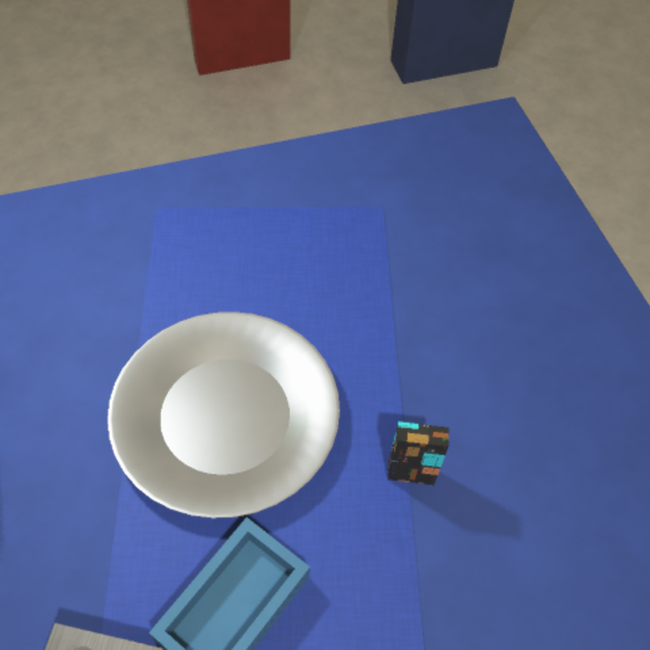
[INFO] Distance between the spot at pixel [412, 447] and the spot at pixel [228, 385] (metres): 0.18 meters
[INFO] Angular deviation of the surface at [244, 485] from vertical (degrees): 69 deg
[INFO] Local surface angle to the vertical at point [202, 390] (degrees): 90 deg
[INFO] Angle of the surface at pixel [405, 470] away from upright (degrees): 0 deg
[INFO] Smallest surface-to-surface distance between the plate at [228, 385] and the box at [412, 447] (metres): 0.05 meters
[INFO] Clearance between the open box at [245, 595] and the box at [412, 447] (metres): 0.10 meters
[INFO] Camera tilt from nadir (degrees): 34 deg
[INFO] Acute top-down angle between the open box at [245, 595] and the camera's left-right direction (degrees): 53 deg
